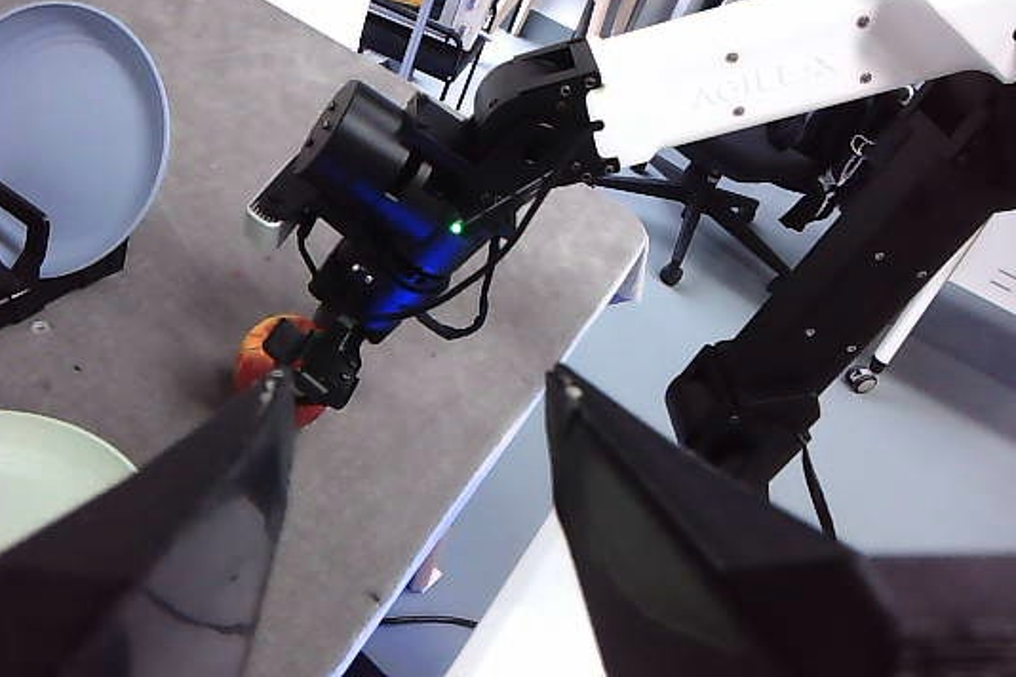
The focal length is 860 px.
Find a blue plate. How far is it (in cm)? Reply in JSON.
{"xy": [54, 92], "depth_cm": 63.4}
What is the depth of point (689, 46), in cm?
41.2
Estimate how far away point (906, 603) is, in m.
0.054
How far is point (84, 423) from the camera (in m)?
0.552
